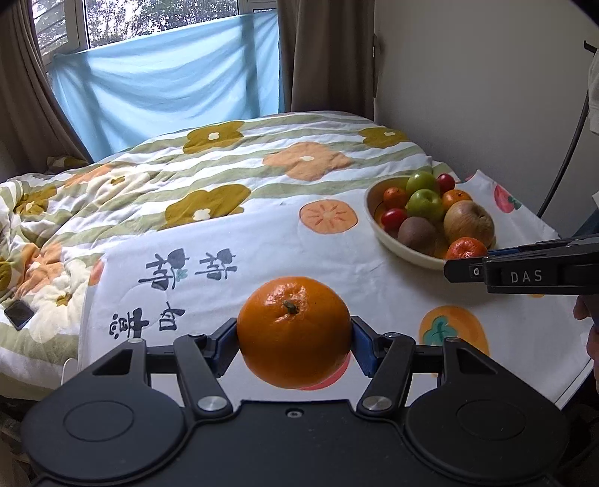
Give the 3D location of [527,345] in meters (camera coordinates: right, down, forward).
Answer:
(0.275, 0.102, 0.231)

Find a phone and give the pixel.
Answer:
(18, 314)

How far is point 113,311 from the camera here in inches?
11.21

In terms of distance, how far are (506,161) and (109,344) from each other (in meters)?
1.16

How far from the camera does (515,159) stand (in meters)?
0.69

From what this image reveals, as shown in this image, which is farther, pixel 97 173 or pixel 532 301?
pixel 97 173

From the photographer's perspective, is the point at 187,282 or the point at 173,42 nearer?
the point at 187,282

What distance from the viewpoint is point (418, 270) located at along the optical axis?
12.64 inches

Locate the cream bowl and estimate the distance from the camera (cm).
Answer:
[378,230], 32.4 cm

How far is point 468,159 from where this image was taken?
0.92 metres

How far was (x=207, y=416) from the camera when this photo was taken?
5.7 centimetres

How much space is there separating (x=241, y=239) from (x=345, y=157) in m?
0.70

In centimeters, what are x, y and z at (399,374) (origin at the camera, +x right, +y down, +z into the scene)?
(3.1, 3.4, 7.4)

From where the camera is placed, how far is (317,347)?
0.378 ft

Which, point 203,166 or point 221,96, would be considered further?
point 221,96

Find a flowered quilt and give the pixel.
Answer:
[225, 169]

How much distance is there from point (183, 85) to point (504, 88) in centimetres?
150.2

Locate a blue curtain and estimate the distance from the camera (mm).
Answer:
(169,86), 1192 mm

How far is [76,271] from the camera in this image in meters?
0.60

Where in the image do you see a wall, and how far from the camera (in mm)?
[487,94], 693 mm

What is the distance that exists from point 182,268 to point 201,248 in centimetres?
3.9

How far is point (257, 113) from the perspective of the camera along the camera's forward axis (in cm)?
148.7
